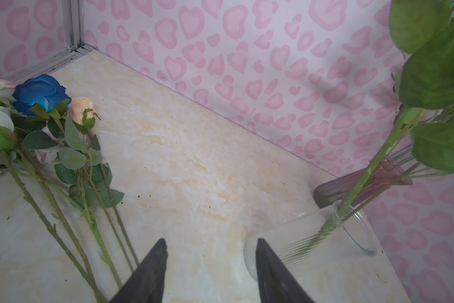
Is it true that the blue rose at column 40, row 91 is anywhere but the right half of the image?
Answer: yes
Would pushing the blue rose at column 40, row 91 toward the gripper mean moving it leftward in the camera's view?
Answer: no
